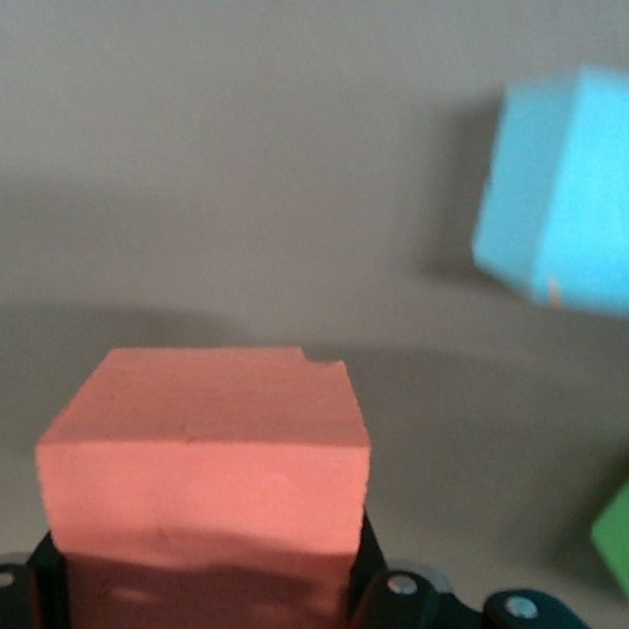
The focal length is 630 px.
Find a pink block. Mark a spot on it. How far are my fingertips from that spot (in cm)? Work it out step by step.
Where the fingertips would meet: pixel (218, 543), depth ≈ 16.4 cm
Pink block: pixel (204, 473), depth ≈ 11.1 cm
Ahead = object depth - fingertip depth = 11.1 - 16.4 = -5.3 cm
Right of the fingertips ≈ 0.1 cm
Down from the fingertips ≈ -3.3 cm
Total distance = √(ahead² + right² + down²) = √((-5.3)² + 0.1² + (-3.3)²) = 6.2 cm
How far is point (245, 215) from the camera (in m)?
0.24
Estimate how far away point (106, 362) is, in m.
0.15
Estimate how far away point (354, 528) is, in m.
0.12
